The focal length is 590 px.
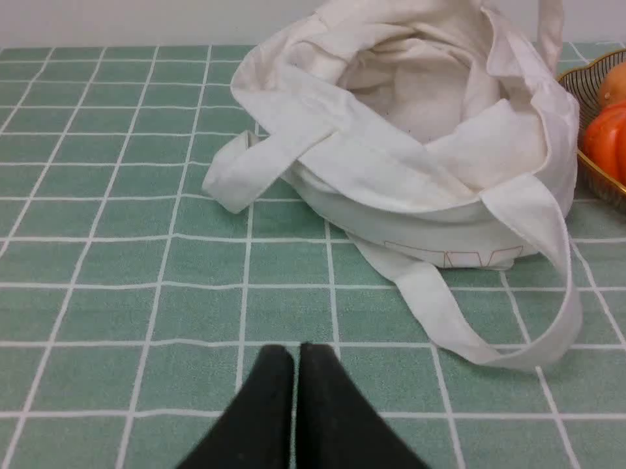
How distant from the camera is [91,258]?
32.5cm

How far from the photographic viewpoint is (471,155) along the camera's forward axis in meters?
0.281

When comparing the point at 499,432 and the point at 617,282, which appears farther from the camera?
the point at 617,282

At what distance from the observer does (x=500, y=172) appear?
0.930ft

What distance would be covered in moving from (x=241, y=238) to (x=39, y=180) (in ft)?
0.476

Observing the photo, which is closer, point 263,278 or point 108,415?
point 108,415

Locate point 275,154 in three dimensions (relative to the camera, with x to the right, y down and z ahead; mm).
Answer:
(-19, -41, 299)

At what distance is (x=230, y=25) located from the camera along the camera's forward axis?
532 millimetres

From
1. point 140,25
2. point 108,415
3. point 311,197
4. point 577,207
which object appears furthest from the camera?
point 140,25

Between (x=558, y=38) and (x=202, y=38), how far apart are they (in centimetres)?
31.4

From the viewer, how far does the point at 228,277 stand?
0.319m

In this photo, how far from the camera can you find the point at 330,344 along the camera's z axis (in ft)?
0.949

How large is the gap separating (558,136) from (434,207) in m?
0.070

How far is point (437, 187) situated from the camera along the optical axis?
0.914 ft

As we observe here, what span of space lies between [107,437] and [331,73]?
0.739 ft

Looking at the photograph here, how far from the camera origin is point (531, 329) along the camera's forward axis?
11.87 inches

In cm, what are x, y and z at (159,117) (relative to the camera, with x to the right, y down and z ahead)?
(-11.6, -8.9, 44.3)

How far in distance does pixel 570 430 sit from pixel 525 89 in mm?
164

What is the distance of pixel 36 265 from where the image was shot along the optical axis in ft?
1.050

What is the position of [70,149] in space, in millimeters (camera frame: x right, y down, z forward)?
(-170, -59, 405)

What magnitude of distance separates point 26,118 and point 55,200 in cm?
11.1

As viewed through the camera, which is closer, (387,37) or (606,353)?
(606,353)

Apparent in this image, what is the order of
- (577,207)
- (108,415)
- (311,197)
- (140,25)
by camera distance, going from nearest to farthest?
(108,415), (311,197), (577,207), (140,25)
